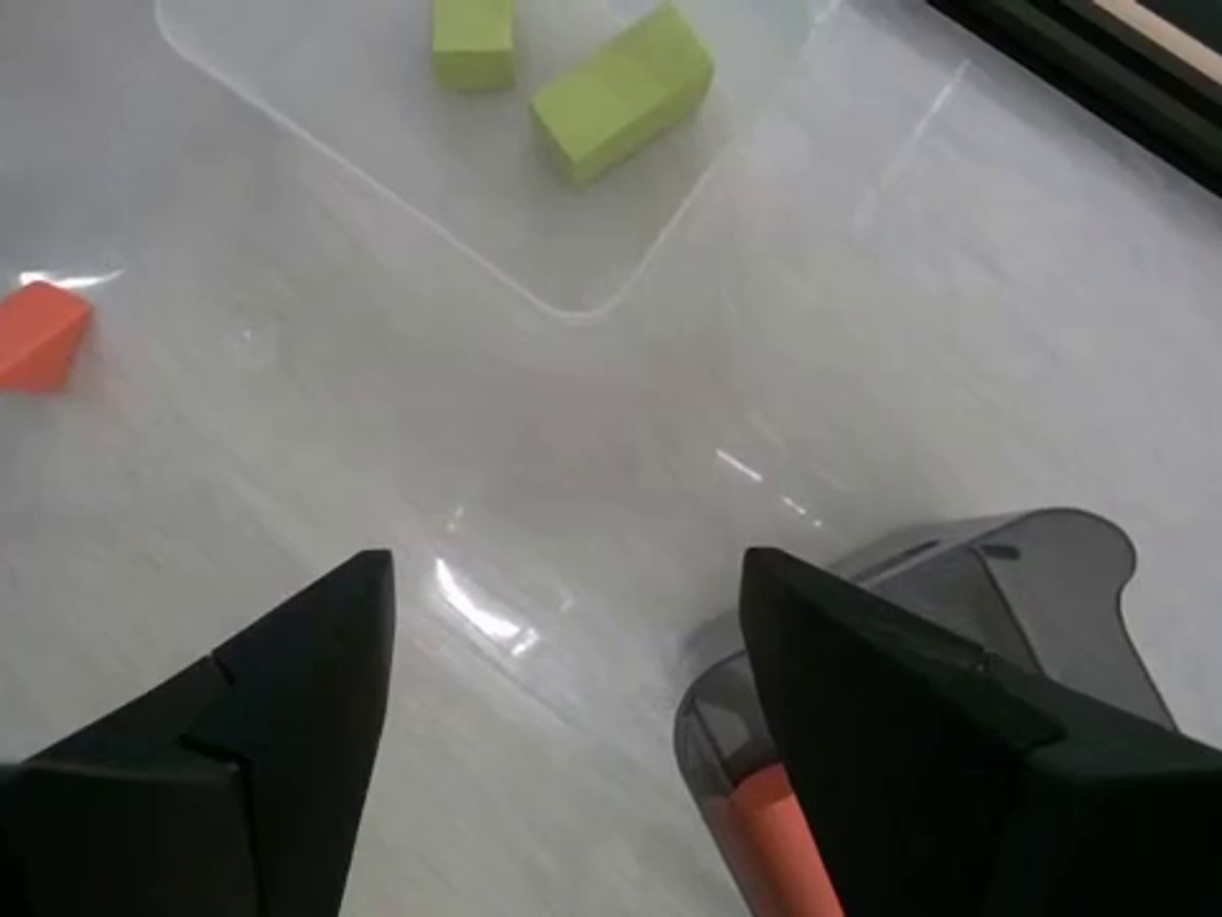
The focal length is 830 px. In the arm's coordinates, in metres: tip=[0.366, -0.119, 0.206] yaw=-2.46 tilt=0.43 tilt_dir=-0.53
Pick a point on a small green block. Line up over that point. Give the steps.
Small green block: at (472, 47)
Where the gripper would land: (625, 529)
Gap right in the image ≈ -0.051 m
Gap up in the image ≈ 0.172 m
Image right, in the arm's axes = (cos(yaw), sin(yaw)) = (cos(-2.46), sin(-2.46)) = (-0.777, -0.630)
Image up, in the arm's axes = (-sin(yaw), cos(yaw)) = (0.630, -0.777)
Move = gap right * image right + gap up * image up = -0.051 * (-0.777, -0.630) + 0.172 * (0.630, -0.777) = (0.148, -0.102) m
Target = tip + move = (0.366, -0.119) + (0.148, -0.102) = (0.514, -0.221) m
Distance to move = sqrt(0.148^2 + (-0.102)^2) = 0.180 m
Lined up already (within 0.02 m)? 0.180 >= 0.02, so no
